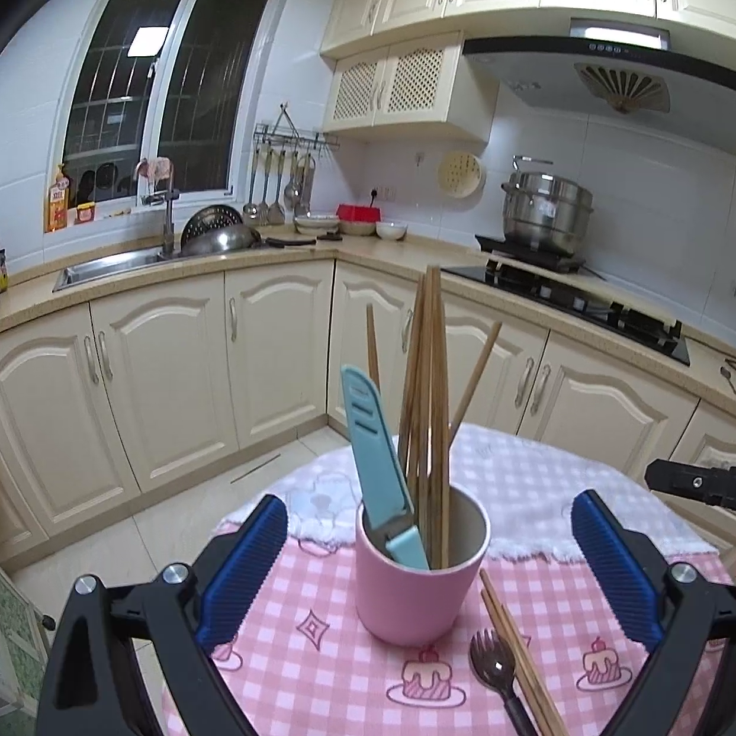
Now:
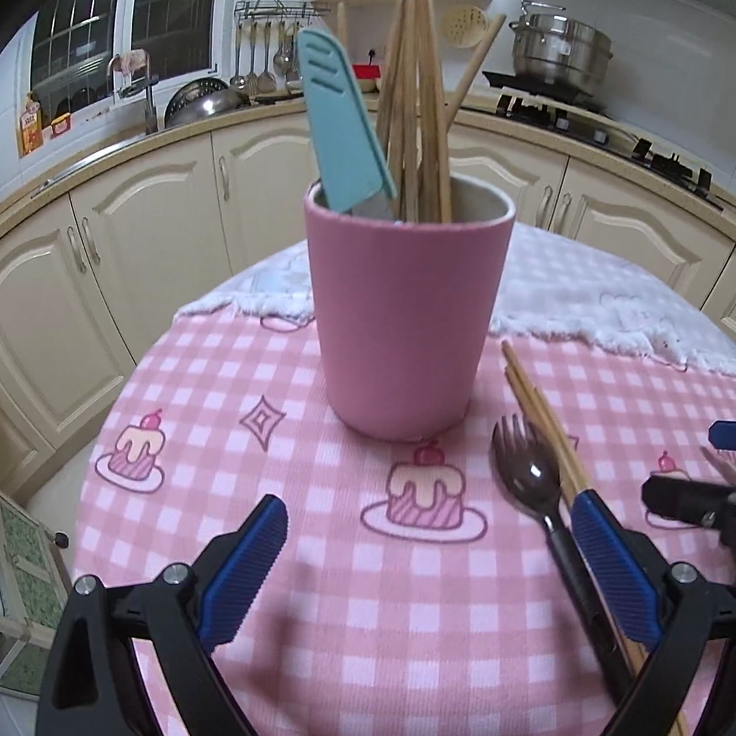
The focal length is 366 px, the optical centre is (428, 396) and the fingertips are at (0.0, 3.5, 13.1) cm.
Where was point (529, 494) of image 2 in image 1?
[493, 679]
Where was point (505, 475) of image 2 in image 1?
[478, 669]
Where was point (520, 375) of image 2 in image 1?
[492, 596]
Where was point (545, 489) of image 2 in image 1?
[504, 675]
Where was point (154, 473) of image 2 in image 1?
[233, 657]
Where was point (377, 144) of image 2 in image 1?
[401, 475]
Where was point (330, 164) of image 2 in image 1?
[369, 489]
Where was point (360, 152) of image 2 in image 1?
[390, 482]
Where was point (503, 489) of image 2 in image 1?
[476, 675]
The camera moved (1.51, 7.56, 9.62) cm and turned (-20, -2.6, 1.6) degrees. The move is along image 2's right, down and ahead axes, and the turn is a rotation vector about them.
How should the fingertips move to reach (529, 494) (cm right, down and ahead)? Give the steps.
Same point in image 1: (493, 679)
Lens distortion: too large to triangulate
Depth: about 15.7 cm
Right of the camera: about 4.6 cm
Down from the camera: about 4.4 cm
Offset = (right, down, depth) - fingertips = (4.6, 4.4, 15.7) - (0.0, 3.5, 13.1) = (4.6, 0.9, 2.6) cm
Between the fingers? no
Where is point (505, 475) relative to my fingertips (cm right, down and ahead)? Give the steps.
Same point in image 1: (478, 669)
Lens distortion: too large to triangulate
Depth: about 16.4 cm
Right of the camera: about 3.6 cm
Down from the camera: about 3.7 cm
Offset = (right, down, depth) - fingertips = (3.6, 3.7, 16.4) - (0.0, 3.5, 13.1) = (3.6, 0.2, 3.3) cm
Between the fingers? no
